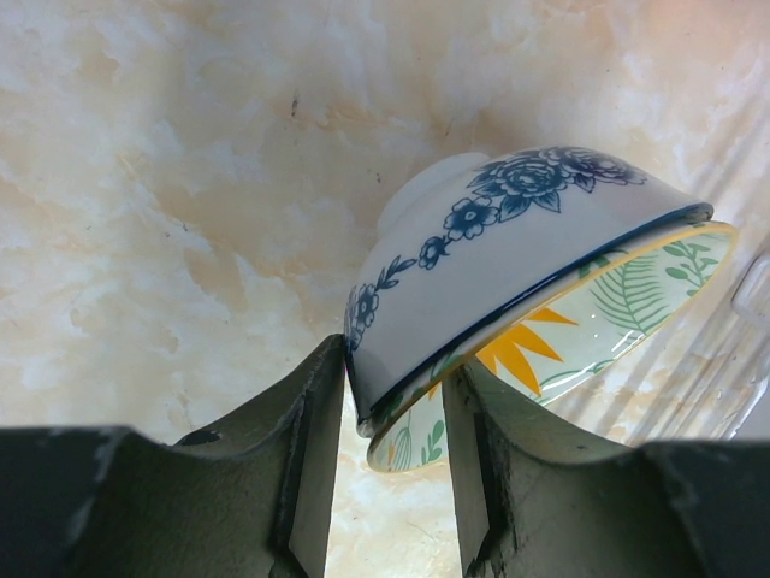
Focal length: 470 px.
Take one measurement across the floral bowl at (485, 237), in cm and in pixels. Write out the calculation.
True span ~ 8.9 cm
Opposite edges: (347, 356), (645, 172)
Apparent span = sqrt((645 - 347)**2 + (356 - 172)**2) = 350 px
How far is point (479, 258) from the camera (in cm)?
10.3
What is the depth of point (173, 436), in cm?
18.7
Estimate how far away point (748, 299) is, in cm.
24.5
